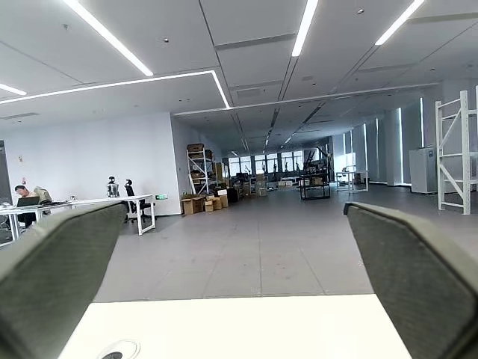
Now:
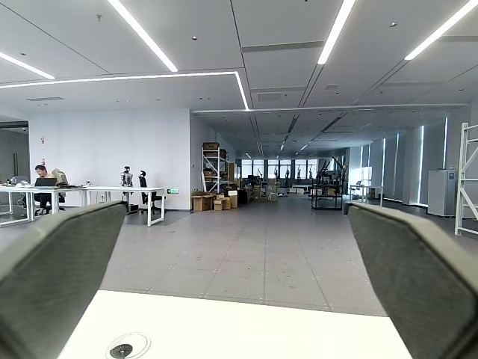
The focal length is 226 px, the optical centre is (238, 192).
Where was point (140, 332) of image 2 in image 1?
[130, 339]
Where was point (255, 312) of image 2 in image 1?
[243, 305]
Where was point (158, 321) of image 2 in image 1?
[148, 325]
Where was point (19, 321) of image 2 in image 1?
on the gripper
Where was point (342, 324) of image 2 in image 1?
[326, 305]
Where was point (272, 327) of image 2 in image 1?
[260, 317]
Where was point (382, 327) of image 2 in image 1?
[363, 304]
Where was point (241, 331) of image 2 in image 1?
[230, 325]
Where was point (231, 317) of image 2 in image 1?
[219, 313]
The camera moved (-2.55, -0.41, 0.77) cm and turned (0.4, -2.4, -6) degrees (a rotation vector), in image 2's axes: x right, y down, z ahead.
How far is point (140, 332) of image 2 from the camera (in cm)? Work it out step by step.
Match in image 1: (130, 339)
Lens distortion: small
Without the rotation = (130, 339) rotated by (-0.4, 2.4, 6) degrees = (126, 327)
Shift in x = 126 − 140 = -14 px
Pixels from centre = 126 − 238 = -112 px
Depth = (focal length × move right − pixels from centre × move ahead) ÷ shift = (226 × (-2.55) − (-112) × 0.77) ÷ (-14) = (-576.3 − (-86.24)) ÷ (-14) = -490.06 ÷ (-14) = 35.0 cm
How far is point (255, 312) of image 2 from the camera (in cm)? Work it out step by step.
Match in image 1: (243, 305)
Lens distortion: small
Without the rotation = (243, 305) rotated by (-0.4, 2.4, 6) degrees = (241, 307)
Shift in x = 241 − 255 = -14 px
Pixels from centre = 241 − 238 = 3 px
Depth = (focal length × move right − pixels from centre × move ahead) ÷ shift = (226 × (-2.55) − 3 × 0.77) ÷ (-14) = (-576.3 − 2.31) ÷ (-14) = -578.61 ÷ (-14) = 41.3 cm
